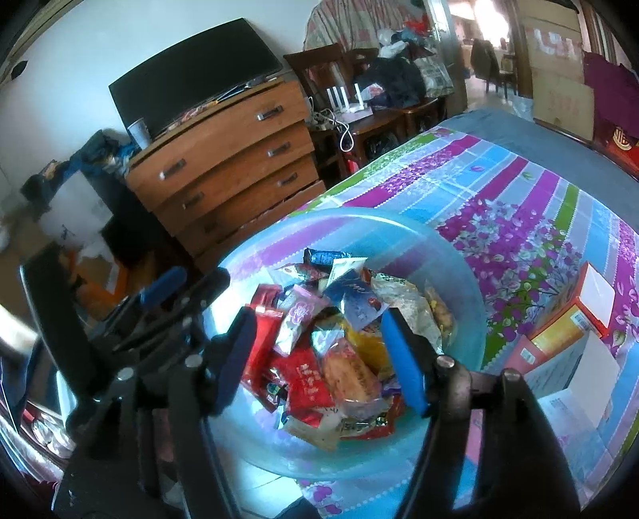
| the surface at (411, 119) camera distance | 132.1 centimeters |
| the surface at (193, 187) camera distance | 90.8 centimeters |
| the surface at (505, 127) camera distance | 66.7 centimeters |
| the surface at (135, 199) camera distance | 83.9 centimeters |
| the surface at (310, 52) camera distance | 119.6 centimeters |
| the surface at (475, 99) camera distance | 238.3 centimeters |
